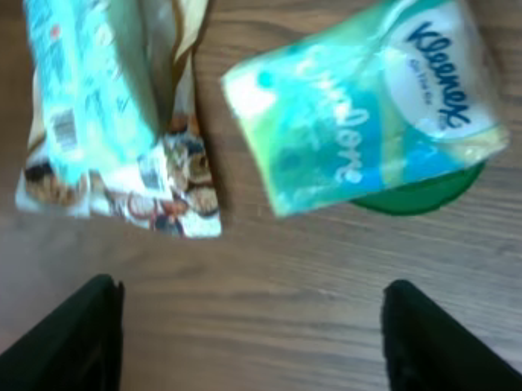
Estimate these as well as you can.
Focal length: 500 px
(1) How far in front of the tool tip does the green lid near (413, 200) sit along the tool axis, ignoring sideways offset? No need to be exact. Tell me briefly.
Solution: Close to 70 millimeters.
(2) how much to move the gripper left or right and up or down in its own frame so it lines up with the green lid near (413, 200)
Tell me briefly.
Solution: Shift 50 millimeters to the right and 22 millimeters down.
